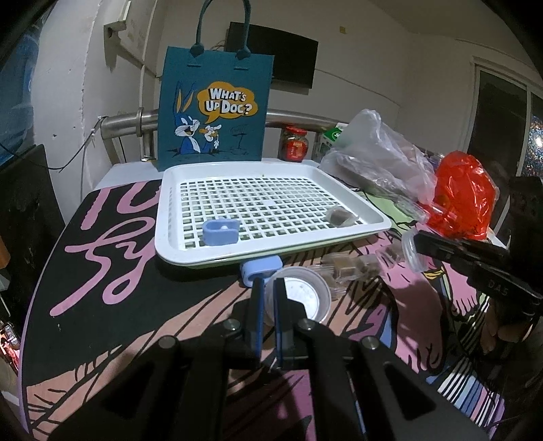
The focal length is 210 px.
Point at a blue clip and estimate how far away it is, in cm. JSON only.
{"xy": [217, 231], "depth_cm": 21.2}
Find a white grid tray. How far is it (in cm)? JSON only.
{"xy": [280, 203], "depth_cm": 32.7}
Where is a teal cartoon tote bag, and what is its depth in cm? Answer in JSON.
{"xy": [213, 94], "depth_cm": 39.2}
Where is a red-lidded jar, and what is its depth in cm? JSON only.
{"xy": [295, 144], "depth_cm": 56.5}
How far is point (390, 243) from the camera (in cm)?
29.3
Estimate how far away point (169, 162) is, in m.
0.425
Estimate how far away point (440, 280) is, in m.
0.230
